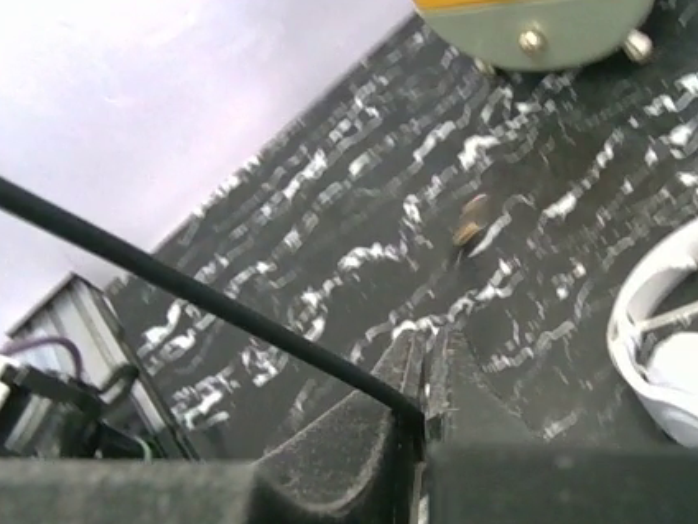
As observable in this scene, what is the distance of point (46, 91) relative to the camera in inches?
30.17

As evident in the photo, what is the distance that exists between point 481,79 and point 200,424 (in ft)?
1.376

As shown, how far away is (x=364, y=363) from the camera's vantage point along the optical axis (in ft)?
1.872

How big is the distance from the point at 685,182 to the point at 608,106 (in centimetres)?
12.1

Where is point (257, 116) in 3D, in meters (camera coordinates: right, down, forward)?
(-0.105, -0.174, 0.882)

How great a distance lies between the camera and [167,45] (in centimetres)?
80.1

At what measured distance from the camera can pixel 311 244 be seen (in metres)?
0.693

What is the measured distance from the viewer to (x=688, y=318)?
17.46 inches

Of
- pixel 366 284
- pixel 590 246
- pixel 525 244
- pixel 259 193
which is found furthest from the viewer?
pixel 259 193

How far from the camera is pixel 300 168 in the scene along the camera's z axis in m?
0.780

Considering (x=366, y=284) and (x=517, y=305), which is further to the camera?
(x=366, y=284)

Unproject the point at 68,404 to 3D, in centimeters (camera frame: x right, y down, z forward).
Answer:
(-19.6, 10.1, 54.4)

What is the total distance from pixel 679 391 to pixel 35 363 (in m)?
0.682

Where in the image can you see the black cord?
(83, 238)

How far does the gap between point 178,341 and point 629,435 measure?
44.0 cm

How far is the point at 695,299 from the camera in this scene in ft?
1.474

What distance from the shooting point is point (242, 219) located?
77.9 centimetres

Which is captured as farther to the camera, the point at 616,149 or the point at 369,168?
the point at 369,168
